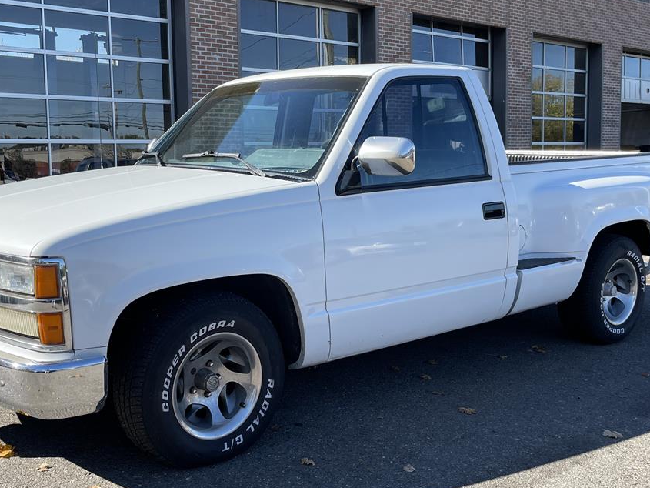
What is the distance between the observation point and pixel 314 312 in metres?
3.91

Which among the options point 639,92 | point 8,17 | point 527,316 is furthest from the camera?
point 639,92

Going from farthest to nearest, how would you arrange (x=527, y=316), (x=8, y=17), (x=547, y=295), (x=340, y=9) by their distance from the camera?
(x=340, y=9), (x=8, y=17), (x=527, y=316), (x=547, y=295)

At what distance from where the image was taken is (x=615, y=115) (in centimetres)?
2356

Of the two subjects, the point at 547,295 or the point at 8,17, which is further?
the point at 8,17

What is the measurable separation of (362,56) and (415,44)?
1815mm

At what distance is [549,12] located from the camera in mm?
20466

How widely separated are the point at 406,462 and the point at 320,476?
458mm

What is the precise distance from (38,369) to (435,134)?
8.83 ft

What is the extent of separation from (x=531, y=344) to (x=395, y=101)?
101 inches

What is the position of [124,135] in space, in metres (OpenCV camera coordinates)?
(-3.34, -1.80, 12.61)

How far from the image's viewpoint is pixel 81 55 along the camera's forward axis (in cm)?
1186

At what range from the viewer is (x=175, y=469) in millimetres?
3641

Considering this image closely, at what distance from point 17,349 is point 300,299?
1.36 metres

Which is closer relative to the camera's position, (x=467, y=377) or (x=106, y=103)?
(x=467, y=377)

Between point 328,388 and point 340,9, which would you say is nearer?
point 328,388

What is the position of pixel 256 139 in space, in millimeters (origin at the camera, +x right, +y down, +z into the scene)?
(-394, -599, 4410)

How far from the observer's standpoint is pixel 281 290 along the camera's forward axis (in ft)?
12.8

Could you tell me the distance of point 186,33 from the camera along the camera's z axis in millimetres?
12650

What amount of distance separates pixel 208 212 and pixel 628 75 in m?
23.8

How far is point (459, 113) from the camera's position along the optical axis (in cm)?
485

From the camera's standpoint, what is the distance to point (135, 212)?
132 inches

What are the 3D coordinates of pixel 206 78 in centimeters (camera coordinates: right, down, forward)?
(-203, -285, 1308)
